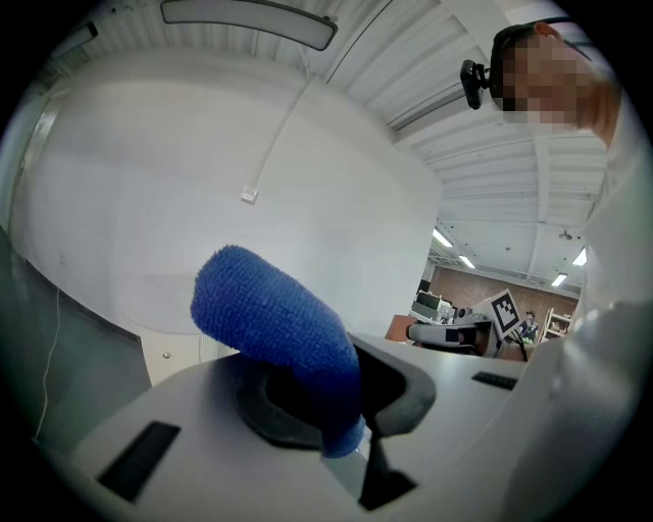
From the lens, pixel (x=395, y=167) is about 1.335 metres away.
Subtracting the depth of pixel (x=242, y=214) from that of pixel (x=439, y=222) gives 2.073 metres.
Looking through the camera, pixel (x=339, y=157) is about 1.089 metres away.
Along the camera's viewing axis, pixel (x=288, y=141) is 0.918 metres out.
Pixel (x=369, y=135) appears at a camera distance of 1.172 metres.
